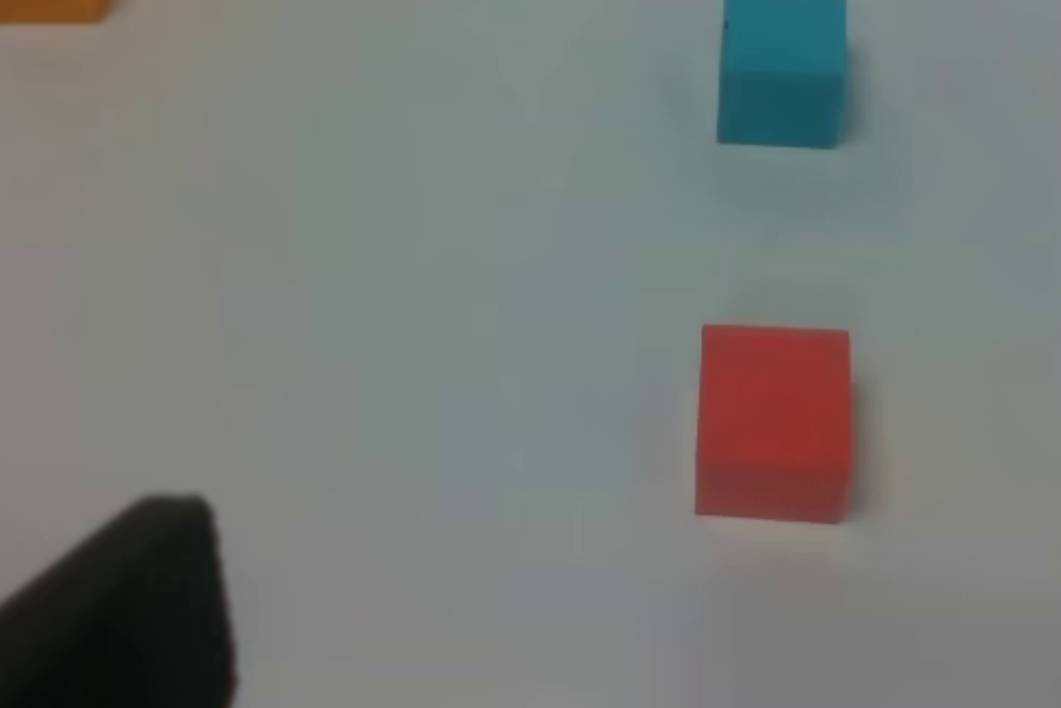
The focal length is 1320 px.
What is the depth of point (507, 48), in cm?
46.6
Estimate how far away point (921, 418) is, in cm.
38.2
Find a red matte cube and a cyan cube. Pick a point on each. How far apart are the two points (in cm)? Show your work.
Red matte cube: pixel (774, 460), depth ≈ 34.0 cm
Cyan cube: pixel (782, 68), depth ≈ 41.3 cm
Offset in the image plane ≈ 11.0 cm
Depth offset = 41.3 − 34.0 = 7.3 cm
Distance = √(offset in the image plane² + depth offset²) = √(11.0² + 7.3²) = 13.2 cm
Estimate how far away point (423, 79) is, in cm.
45.8
